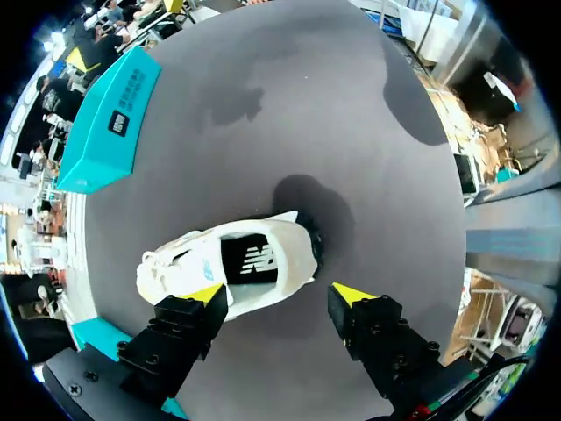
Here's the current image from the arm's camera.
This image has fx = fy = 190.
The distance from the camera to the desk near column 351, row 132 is 24.2 centimeters.
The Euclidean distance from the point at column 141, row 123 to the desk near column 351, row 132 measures 46.3 centimeters.
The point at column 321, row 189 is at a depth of 24.3 centimeters.
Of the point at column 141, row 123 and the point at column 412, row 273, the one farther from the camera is the point at column 141, row 123.
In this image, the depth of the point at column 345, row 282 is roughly 22.7 centimeters.
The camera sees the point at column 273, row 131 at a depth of 26.1 centimeters.
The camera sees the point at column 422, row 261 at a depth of 20.9 centimeters.
